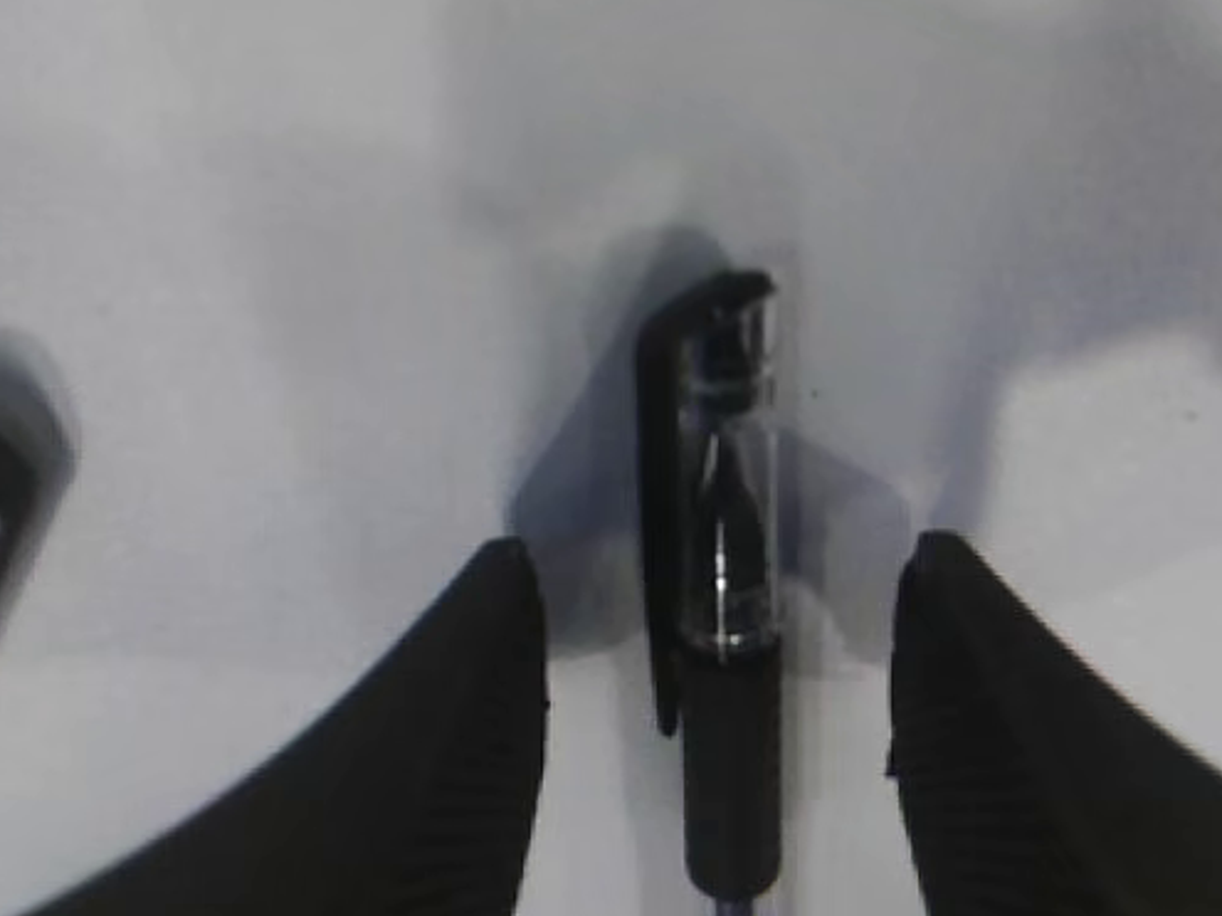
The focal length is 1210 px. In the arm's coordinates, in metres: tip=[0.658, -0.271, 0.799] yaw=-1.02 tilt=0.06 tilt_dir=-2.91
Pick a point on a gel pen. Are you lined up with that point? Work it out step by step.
Gel pen: pixel (724, 591)
Going straight down, the gripper lands at: (711, 572)
Offset right in the picture ≈ 0.002 m
Offset up in the picture ≈ 0.003 m
Picture right, in the arm's axes = (cos(yaw), sin(yaw)) = (cos(-1.02), sin(-1.02)) = (0.523, -0.852)
Picture up, in the arm's axes = (-sin(yaw), cos(yaw)) = (0.852, 0.523)
Move = offset right × picture right + offset up × picture up = 0.002 × (0.523, -0.852) + 0.003 × (0.852, 0.523) = (0.004, 0.000) m
Goal = tip + move = (0.658, -0.271) + (0.004, 0.000) = (0.662, -0.271) m
Distance to move = √(0.004² + 0.000²) = 0.004 m
Lined up (within 0.02 m)? 0.004 < 0.02, so yes
